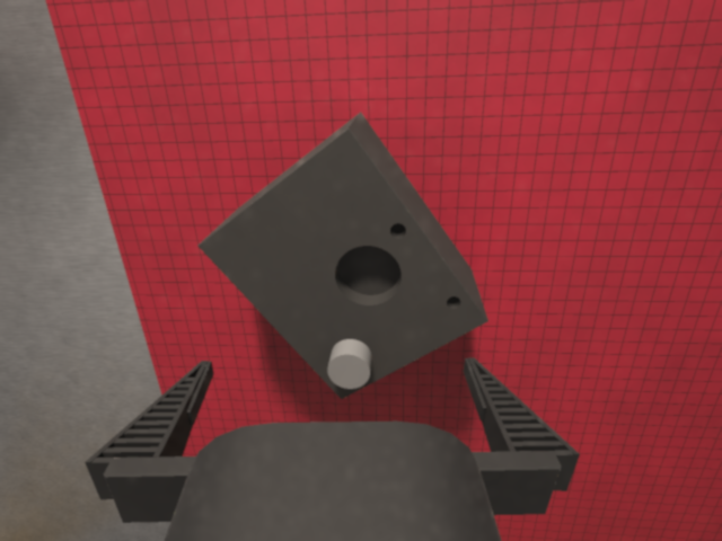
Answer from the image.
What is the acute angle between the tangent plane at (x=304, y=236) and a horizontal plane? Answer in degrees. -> 0°
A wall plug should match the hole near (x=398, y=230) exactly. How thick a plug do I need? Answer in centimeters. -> 0.8 cm
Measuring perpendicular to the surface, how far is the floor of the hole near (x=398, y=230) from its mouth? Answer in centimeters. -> 0.7 cm
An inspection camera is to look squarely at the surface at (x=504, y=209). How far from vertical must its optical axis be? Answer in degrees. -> 0°
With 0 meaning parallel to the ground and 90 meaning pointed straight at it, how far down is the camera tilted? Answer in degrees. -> 64°
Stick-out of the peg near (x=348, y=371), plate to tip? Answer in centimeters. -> 1.5 cm
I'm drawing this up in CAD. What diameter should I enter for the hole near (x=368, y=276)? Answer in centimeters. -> 3.8 cm
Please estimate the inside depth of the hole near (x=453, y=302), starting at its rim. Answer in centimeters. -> 0.6 cm
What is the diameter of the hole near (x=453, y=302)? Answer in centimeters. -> 0.8 cm
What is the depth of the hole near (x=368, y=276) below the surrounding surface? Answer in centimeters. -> 1.2 cm
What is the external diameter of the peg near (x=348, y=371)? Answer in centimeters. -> 2.5 cm
